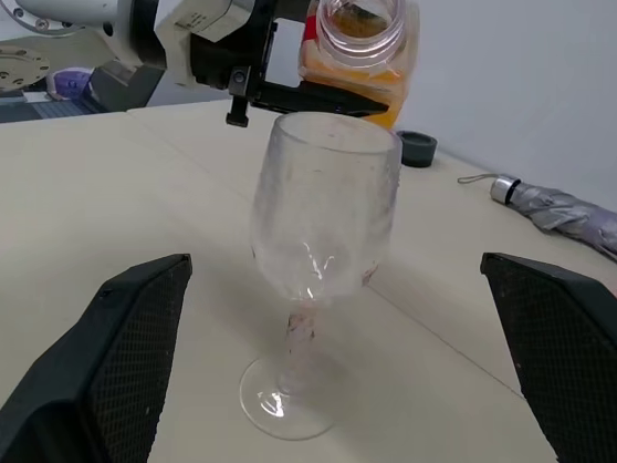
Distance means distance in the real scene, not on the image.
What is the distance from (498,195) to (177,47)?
1.619 feet

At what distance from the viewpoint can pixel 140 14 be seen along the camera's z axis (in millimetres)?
221

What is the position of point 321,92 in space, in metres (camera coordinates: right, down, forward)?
(0.007, -0.074, 0.233)

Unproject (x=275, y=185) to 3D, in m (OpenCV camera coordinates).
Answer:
(-0.015, -0.021, 0.200)

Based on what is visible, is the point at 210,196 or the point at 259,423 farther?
the point at 210,196

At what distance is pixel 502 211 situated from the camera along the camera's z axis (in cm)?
57.2

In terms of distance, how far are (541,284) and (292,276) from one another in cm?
14.3

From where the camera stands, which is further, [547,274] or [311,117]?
[311,117]

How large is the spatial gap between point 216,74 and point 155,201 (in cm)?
27.0

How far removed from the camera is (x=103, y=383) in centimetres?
6.0

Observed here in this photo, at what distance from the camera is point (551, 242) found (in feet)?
1.695

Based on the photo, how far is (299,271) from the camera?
214 mm

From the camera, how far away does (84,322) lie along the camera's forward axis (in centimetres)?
6.6

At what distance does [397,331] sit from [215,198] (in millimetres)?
257

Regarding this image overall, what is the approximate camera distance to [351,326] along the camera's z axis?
343 millimetres

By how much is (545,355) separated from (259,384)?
228 millimetres

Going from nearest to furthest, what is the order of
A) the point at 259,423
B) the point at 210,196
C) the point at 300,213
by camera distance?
the point at 300,213, the point at 259,423, the point at 210,196

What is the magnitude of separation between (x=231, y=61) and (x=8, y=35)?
116 millimetres

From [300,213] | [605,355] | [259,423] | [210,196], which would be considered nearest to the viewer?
[605,355]

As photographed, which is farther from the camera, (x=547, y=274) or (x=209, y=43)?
(x=209, y=43)

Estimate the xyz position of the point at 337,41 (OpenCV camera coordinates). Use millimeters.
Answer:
(14, -91, 208)

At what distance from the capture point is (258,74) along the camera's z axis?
0.230 meters

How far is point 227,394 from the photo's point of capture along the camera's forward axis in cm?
27.1
